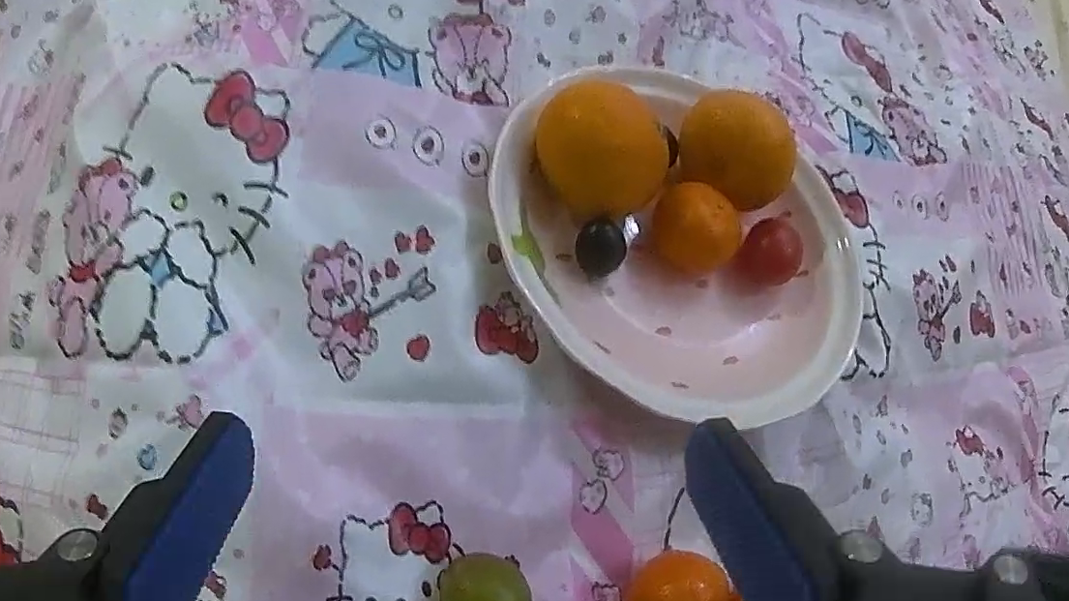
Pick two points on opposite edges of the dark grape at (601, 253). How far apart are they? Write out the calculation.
Real size ~ 2.6 cm
Opposite edges: (601, 218), (601, 277)
Size in the image = 277 - 218 = 59 px
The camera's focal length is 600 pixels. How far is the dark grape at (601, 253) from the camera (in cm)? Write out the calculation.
Depth = focal length * real size / size in the image = 600 * 2.6 / 59 = 26.4 cm
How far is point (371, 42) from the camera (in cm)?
28.0
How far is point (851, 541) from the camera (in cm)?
6.6
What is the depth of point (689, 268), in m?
0.26
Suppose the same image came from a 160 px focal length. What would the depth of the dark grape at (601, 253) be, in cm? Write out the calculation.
Depth = focal length * real size / size in the image = 160 * 2.6 / 59 = 7.1 cm
